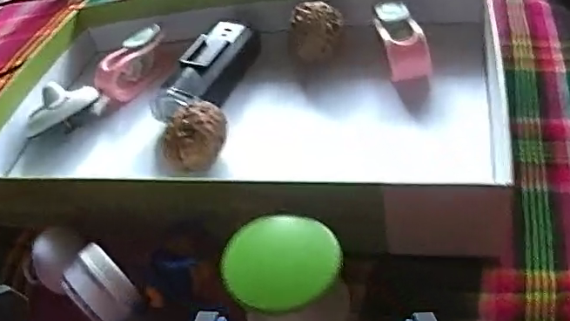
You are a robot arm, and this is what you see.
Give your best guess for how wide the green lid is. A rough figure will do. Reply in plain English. About 3 centimeters, judging by the image.
